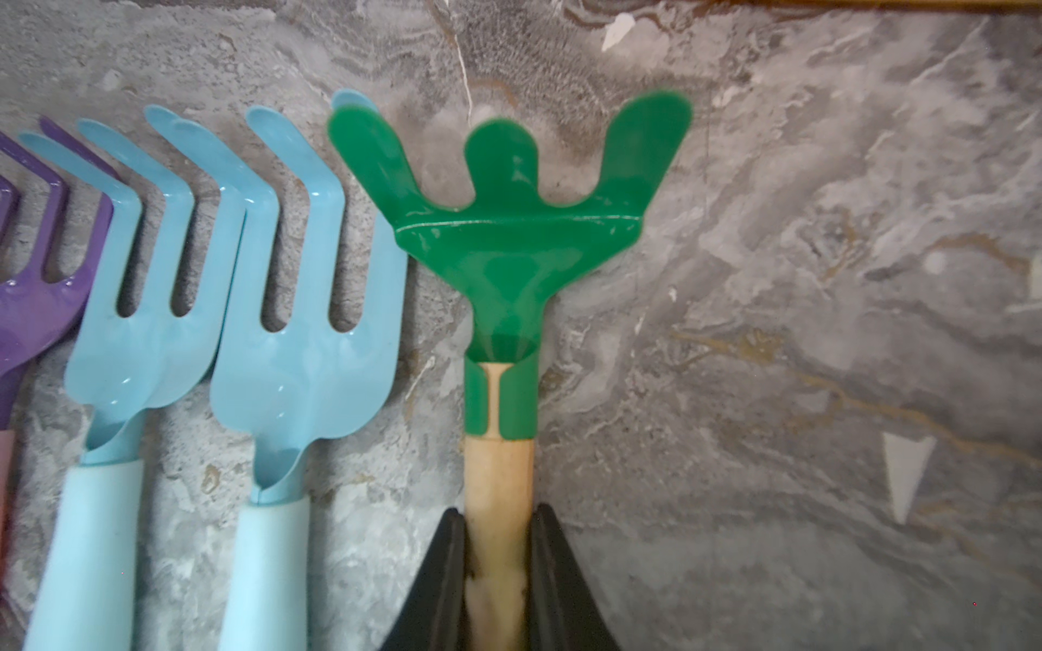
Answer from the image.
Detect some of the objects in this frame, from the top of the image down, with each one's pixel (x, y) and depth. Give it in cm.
light blue hand rake: [124, 368], 12.9 cm
light blue hand rake: [306, 381], 11.3 cm

